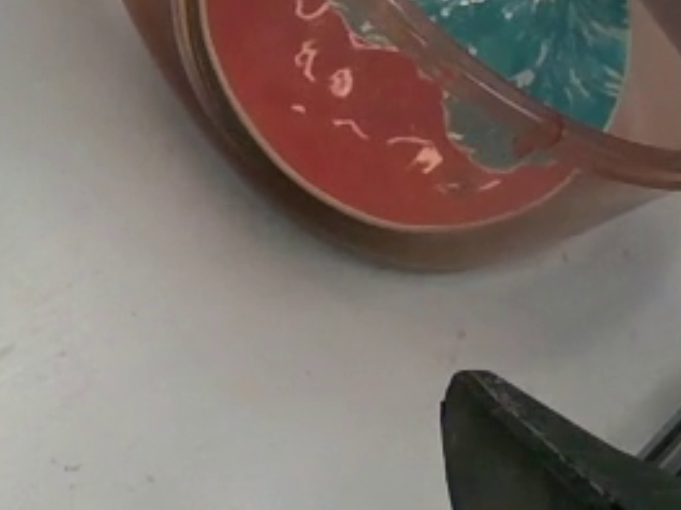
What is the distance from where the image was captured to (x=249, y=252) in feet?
1.563

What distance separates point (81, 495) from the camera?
0.385 m

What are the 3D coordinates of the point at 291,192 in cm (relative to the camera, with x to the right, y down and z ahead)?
(-2.5, -3.0, 49.1)

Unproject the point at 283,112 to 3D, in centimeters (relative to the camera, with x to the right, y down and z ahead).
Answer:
(-2.6, -6.3, 45.5)

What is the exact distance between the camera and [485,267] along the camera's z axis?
0.557 metres

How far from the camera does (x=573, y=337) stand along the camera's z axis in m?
0.569

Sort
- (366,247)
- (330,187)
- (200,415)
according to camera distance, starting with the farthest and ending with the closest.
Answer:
1. (366,247)
2. (330,187)
3. (200,415)

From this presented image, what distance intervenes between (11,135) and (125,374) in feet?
0.385

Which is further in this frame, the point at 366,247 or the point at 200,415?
the point at 366,247

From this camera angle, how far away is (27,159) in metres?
0.434

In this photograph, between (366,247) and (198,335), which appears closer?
(198,335)

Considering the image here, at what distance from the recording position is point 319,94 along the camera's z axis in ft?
1.463

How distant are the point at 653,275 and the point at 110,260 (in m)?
0.342

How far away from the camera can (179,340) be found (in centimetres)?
43.8

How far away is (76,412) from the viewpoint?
15.65 inches

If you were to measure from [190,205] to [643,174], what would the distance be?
0.195 meters

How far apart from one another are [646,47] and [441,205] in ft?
0.989

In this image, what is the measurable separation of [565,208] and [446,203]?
0.055m

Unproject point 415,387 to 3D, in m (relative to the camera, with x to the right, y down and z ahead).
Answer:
(0.035, 0.063, 0.496)

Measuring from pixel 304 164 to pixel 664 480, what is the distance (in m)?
0.364

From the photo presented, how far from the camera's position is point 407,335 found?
0.507m

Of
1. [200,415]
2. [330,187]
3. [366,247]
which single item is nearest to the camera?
[200,415]
